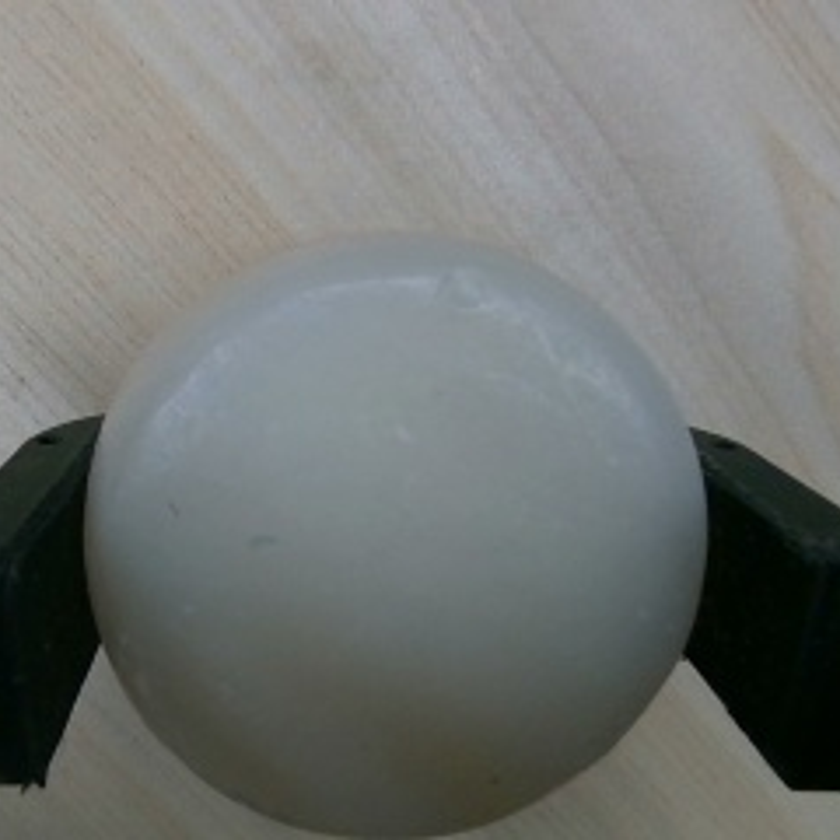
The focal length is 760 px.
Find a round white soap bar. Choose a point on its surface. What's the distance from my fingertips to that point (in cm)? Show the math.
Where the fingertips would meet: at (370, 463), depth: about 11.2 cm
Round white soap bar: at (397, 516), depth: about 6.5 cm
Forward = object depth - fingertip depth = 6.5 - 11.2 = -4.7 cm
Right of the fingertips: about -0.1 cm
Down from the fingertips: about 0.2 cm
Distance = sqrt(forward^2 + right^2 + down^2) = sqrt((-4.7)^2 + (-0.1)^2 + 0.2^2) = 4.7 cm
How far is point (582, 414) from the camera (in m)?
0.066
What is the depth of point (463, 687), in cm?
6.8
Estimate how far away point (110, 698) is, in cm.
12.8
